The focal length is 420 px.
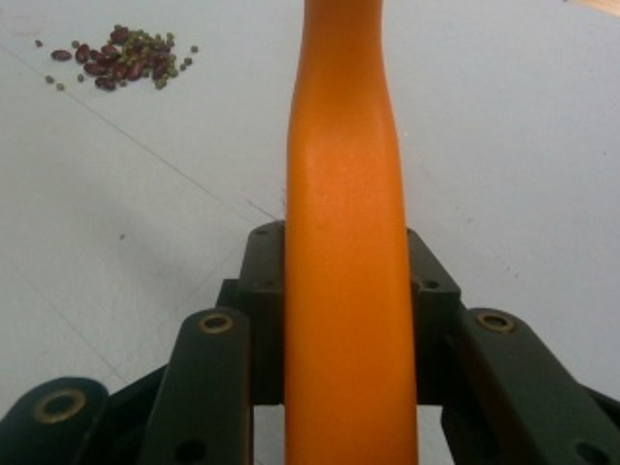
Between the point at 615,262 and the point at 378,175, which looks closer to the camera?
the point at 378,175

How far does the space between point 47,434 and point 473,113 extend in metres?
0.26

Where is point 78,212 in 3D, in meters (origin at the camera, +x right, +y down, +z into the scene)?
(-0.121, -0.011, 0.214)

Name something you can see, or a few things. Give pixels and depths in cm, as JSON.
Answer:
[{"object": "beans", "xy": [119, 59], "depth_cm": 27.5}, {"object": "orange handle", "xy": [347, 241], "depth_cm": 7.9}]

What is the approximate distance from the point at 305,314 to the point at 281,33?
10.71 inches

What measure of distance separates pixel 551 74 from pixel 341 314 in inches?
10.99

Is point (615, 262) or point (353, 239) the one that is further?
point (615, 262)

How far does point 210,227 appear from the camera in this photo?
0.693ft

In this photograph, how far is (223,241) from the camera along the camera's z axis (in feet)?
0.68

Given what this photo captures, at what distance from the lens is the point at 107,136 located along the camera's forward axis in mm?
242

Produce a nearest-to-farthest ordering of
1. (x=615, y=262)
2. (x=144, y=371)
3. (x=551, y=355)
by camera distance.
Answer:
(x=551, y=355) → (x=144, y=371) → (x=615, y=262)

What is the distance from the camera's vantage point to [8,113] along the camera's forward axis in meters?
0.25

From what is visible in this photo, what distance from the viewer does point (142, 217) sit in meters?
0.21

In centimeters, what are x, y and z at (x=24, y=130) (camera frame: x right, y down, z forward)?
(-17.2, -6.1, 24.4)

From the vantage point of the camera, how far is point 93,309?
187 mm

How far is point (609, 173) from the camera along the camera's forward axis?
236mm

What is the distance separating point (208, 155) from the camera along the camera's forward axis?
0.24 m

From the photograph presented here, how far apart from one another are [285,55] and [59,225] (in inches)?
7.02
